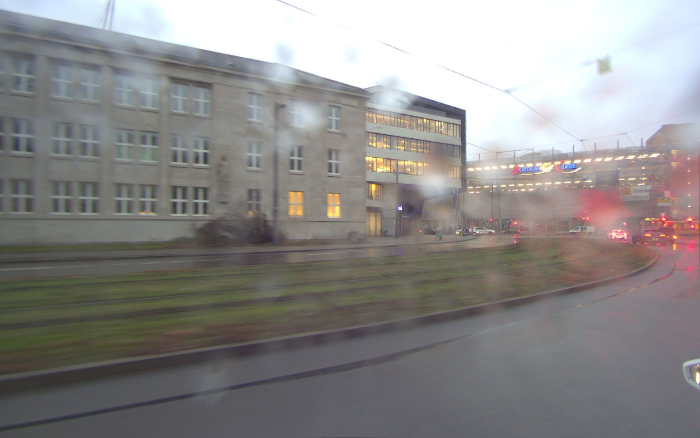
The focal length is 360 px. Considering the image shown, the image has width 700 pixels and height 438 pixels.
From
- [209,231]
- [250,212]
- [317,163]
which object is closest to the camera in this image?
[209,231]

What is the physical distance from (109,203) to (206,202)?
28.0ft

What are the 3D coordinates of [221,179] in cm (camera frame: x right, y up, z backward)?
(-945, 292, -2580)

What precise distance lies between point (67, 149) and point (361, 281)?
28750mm

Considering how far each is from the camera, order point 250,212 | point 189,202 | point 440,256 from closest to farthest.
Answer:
point 440,256 → point 189,202 → point 250,212

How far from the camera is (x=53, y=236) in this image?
2184 cm

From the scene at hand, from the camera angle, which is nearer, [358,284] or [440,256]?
[358,284]

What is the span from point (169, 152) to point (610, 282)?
25663mm

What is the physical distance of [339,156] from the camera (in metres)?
30.2

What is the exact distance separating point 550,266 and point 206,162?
2301 centimetres

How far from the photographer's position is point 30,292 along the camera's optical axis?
6517mm

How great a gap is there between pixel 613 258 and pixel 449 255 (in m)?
6.53

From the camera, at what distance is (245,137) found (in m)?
26.9

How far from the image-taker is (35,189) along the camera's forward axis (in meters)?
21.5

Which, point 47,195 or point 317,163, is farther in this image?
point 317,163

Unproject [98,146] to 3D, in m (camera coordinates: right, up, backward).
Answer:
(-16.41, 4.65, -23.17)

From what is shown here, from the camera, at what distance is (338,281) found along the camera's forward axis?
8321 mm

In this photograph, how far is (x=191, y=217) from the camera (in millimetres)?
25176

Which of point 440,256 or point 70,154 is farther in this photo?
point 70,154

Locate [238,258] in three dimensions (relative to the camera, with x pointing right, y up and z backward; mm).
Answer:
(-7101, -2186, -22254)

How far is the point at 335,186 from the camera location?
30014mm

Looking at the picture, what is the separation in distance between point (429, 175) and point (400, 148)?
23.6 ft

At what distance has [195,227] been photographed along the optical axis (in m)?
21.5
